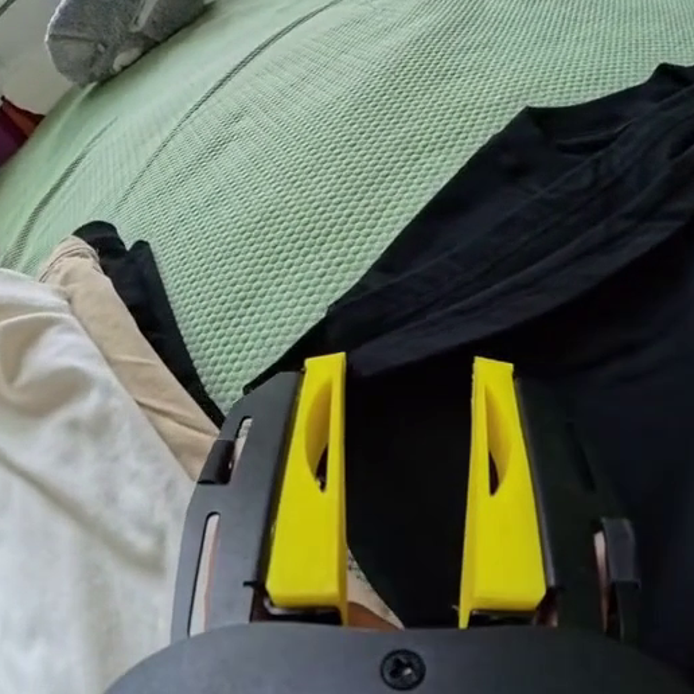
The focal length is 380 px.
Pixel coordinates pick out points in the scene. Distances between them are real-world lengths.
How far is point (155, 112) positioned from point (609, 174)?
682 millimetres

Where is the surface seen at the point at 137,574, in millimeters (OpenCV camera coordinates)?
(-125, 124, 175)

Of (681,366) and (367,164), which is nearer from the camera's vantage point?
(681,366)

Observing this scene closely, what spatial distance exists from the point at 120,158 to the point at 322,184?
0.438 meters

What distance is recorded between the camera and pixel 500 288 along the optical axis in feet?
0.754

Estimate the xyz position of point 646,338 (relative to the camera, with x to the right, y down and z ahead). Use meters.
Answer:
(0.184, -0.010, 0.186)

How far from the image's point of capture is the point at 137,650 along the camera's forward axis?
6.16 inches

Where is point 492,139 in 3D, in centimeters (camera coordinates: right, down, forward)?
(11.2, -17.3, 26.8)

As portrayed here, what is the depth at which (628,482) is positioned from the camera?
17.2 centimetres

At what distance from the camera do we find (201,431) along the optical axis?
0.216 meters

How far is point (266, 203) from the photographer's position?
33.7 cm

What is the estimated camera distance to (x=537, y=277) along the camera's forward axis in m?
0.224

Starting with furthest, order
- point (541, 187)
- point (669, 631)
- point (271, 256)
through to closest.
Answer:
1. point (271, 256)
2. point (541, 187)
3. point (669, 631)

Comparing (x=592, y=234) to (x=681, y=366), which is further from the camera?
(x=592, y=234)

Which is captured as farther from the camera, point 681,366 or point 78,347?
point 78,347

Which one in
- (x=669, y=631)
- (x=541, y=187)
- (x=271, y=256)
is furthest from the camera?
(x=271, y=256)

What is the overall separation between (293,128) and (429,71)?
15.7 cm

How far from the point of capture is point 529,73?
30.0 centimetres

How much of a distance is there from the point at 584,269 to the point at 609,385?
0.257ft

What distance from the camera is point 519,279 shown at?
22.8cm

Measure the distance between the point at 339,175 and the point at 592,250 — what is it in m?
0.220

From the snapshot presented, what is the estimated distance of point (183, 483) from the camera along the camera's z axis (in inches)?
7.41

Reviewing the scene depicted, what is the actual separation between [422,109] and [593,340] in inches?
10.73
